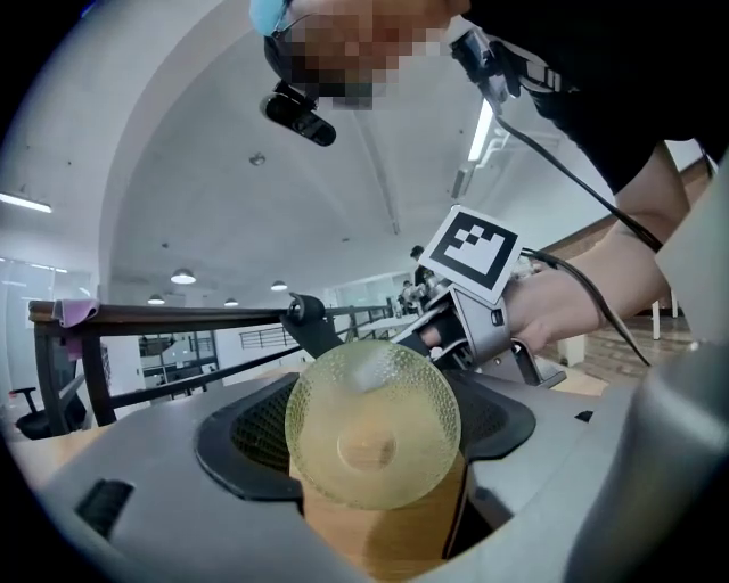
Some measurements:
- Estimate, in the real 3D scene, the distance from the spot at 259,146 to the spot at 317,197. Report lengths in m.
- roughly 1.491 m
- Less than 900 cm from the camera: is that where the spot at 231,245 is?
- yes
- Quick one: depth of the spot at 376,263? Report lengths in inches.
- roughly 214.8 in
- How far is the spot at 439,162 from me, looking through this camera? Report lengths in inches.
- roughly 110.0 in
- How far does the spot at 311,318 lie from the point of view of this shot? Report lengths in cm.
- roughly 89.3 cm
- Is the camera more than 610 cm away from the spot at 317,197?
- no
